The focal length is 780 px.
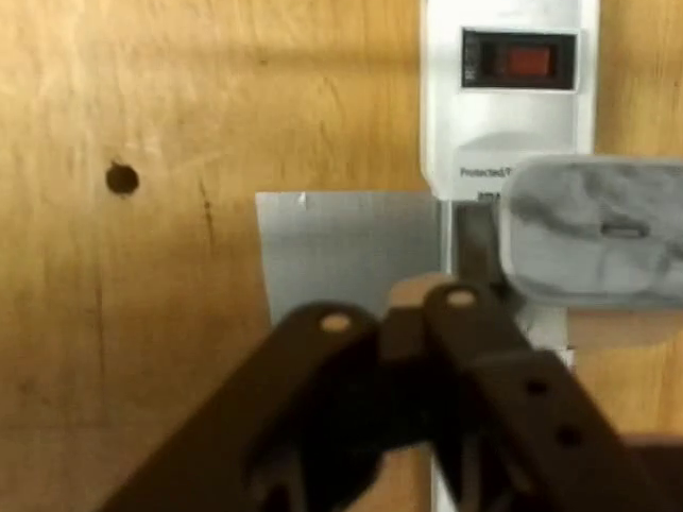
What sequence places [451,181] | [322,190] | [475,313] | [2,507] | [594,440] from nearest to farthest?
[594,440] < [475,313] < [451,181] < [322,190] < [2,507]

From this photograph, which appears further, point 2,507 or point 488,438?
point 2,507

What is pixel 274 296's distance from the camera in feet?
0.869

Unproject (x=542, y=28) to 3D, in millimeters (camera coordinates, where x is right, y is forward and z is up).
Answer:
(56, 211, 64)

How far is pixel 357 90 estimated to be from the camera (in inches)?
9.83

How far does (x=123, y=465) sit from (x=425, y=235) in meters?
0.126

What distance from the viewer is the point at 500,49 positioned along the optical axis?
21.3 centimetres

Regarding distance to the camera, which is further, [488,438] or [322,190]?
[322,190]

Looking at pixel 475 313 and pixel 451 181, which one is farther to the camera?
pixel 451 181

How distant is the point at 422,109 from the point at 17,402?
161 millimetres

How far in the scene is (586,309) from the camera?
12.7 centimetres

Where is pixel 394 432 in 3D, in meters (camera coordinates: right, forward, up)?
(0.008, 0.119, -0.027)

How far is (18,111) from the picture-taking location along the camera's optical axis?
255mm

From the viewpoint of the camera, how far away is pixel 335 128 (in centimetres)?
25.2

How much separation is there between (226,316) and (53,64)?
9.3 centimetres

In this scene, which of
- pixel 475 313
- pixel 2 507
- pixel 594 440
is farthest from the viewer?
pixel 2 507

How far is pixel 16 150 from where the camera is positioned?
0.258 meters

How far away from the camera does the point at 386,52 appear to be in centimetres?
24.7

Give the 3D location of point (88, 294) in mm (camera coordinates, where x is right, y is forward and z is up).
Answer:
(-78, 266, -12)

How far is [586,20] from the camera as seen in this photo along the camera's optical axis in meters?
0.214

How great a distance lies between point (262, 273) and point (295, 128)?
0.160 ft

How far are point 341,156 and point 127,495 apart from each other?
177 mm

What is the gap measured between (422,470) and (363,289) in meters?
0.068
